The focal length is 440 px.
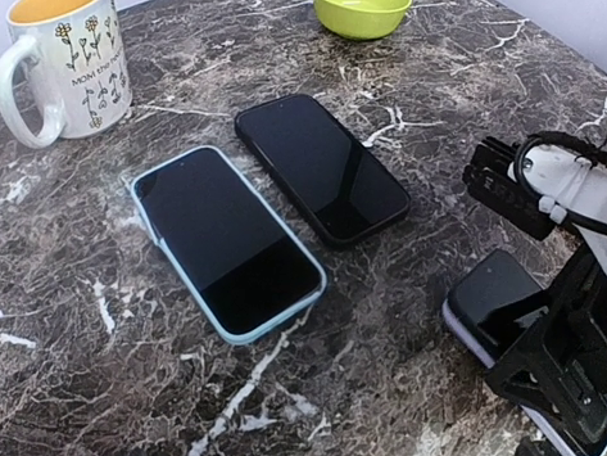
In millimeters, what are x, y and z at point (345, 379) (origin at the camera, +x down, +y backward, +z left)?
(88, -244, -24)

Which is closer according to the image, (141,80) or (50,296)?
(50,296)

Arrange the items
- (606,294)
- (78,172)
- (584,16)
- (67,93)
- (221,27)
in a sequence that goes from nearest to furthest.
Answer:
(606,294)
(67,93)
(78,172)
(221,27)
(584,16)

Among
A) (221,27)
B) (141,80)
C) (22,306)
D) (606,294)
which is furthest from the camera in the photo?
(221,27)

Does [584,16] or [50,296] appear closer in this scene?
[50,296]

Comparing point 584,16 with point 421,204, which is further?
point 584,16

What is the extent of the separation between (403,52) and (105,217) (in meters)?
0.35

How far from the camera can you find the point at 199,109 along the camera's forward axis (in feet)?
1.23

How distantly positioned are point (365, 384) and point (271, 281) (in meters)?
0.08

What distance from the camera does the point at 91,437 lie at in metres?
0.21

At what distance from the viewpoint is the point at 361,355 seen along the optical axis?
25.4 cm

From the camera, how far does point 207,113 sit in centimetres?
37.1

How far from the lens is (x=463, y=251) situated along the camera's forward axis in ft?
0.99

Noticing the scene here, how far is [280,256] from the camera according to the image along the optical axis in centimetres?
27.8

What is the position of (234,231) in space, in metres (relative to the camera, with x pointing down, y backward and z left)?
(0.002, -0.286, 0.045)

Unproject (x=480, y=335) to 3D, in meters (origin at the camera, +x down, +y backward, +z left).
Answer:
(0.066, -0.251, -0.109)

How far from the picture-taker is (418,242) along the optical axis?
30.5 cm

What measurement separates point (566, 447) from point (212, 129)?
0.35 m

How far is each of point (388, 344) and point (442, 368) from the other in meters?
0.04

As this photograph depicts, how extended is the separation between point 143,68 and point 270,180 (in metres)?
0.20

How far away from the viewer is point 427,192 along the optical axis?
0.33 m

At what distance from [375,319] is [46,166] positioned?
0.29 meters

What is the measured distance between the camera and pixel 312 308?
27.0cm
